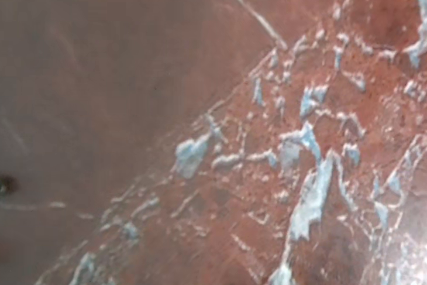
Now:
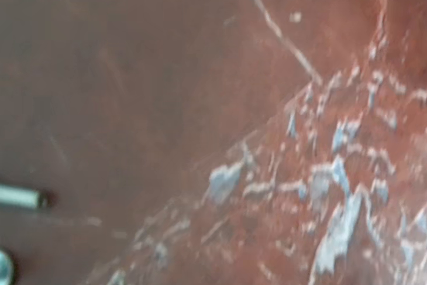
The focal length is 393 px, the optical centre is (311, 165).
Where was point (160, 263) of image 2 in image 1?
[130, 242]
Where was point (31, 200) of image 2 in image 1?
out of view
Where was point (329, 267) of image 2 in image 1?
[304, 234]
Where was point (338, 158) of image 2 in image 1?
[307, 123]
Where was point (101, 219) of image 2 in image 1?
[65, 202]
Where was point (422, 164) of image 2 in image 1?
[392, 125]
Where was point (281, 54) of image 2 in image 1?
[243, 19]
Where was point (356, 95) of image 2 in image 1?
[322, 57]
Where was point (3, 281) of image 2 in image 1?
out of view
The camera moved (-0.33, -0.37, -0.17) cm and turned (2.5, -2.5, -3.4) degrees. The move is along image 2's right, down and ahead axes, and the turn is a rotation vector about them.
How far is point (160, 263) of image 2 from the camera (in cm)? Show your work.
In image 1: (130, 242)
Lens distortion: small, but non-square pixels can throw off triangulation
Depth: about 10.1 cm
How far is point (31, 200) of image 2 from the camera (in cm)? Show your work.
In image 1: out of view, so can't triangulate
Depth: about 9.9 cm
